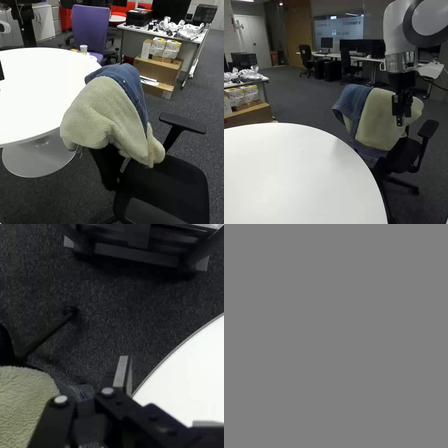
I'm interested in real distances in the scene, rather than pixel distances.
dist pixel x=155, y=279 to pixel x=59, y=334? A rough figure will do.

The distance is about 50 cm.

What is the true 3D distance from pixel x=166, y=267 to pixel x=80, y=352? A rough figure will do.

Approximately 55 cm.

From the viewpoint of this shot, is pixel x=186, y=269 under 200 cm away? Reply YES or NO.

YES.

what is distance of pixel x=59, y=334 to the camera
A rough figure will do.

It's about 121 cm away.

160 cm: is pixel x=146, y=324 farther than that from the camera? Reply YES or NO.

NO.

